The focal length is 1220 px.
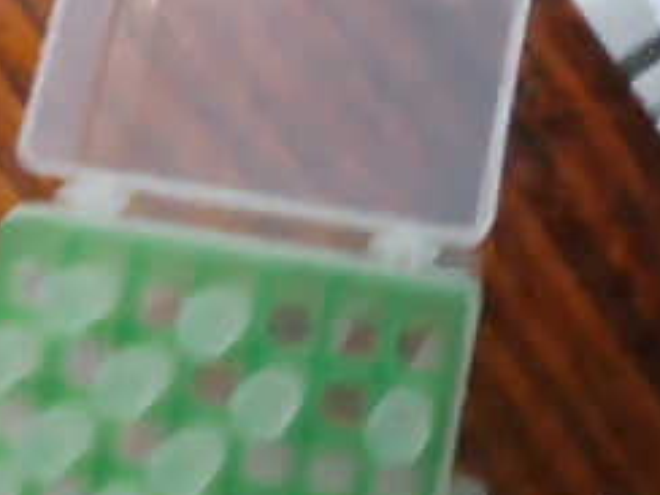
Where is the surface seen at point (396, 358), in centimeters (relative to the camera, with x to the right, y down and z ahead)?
(1.7, 2.8, 31.5)

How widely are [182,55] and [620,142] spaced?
0.158 m

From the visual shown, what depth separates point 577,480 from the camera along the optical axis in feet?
1.465

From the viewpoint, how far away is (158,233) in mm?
323

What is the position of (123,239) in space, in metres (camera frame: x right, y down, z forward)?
(-0.051, -0.002, 0.324)

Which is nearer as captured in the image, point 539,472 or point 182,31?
point 182,31

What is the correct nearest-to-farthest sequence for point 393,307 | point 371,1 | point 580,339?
point 393,307 → point 371,1 → point 580,339

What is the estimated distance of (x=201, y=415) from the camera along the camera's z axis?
32.0cm

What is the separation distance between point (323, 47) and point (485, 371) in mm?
143

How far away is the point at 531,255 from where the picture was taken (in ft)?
1.446

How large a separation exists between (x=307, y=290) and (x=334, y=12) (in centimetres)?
9.9

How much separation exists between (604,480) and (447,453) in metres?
0.154

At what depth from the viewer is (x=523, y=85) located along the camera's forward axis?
17.10 inches

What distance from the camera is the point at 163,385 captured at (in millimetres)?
319

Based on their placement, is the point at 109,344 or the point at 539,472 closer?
the point at 109,344

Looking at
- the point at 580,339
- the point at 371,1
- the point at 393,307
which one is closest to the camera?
the point at 393,307

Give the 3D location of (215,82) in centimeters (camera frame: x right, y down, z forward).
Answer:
(-3.4, -4.9, 37.5)

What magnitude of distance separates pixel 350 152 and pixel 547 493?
15.9cm

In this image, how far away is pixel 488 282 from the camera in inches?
17.50

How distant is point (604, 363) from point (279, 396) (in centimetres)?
16.6

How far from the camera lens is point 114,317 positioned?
322 millimetres

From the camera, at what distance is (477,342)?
44.7 cm
